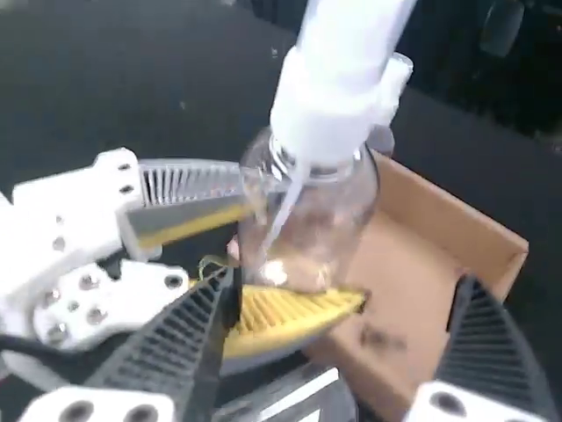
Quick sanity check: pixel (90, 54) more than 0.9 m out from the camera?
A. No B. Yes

A.

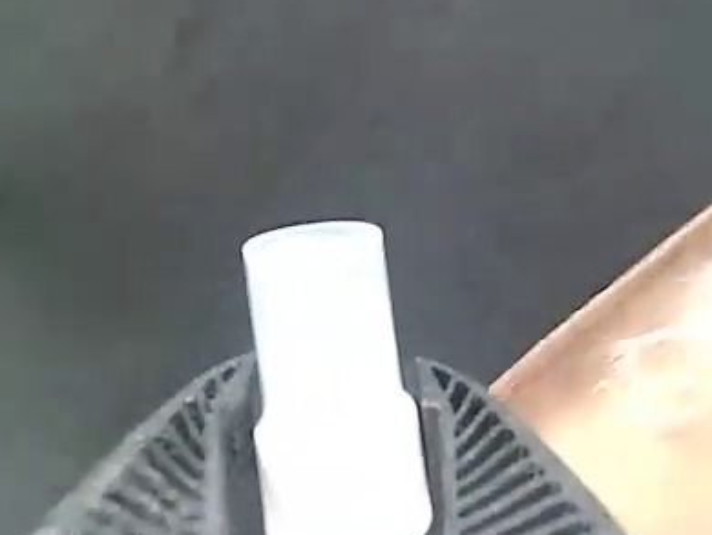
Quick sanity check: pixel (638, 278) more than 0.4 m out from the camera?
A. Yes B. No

B.

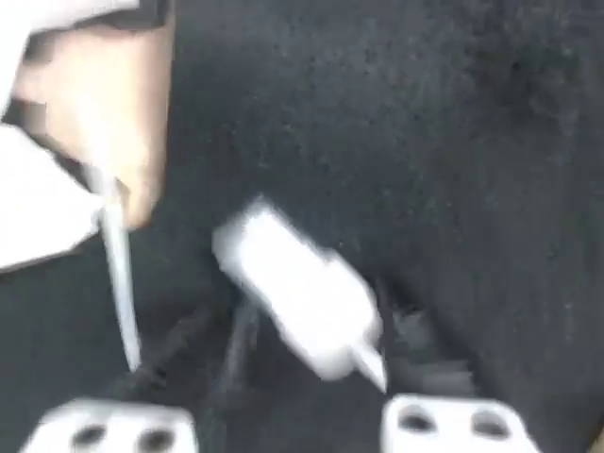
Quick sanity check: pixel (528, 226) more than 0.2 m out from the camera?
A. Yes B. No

B.

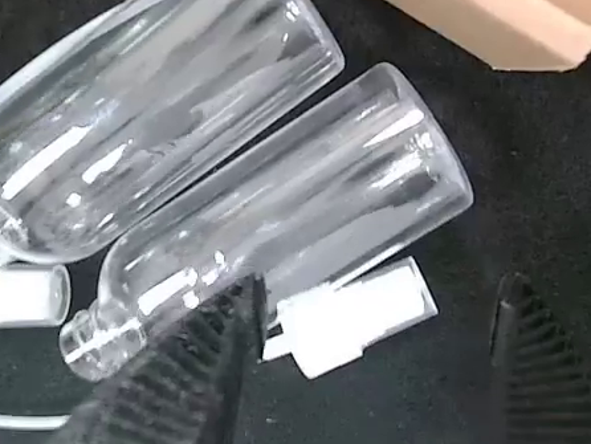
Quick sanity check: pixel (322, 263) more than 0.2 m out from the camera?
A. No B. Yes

A.

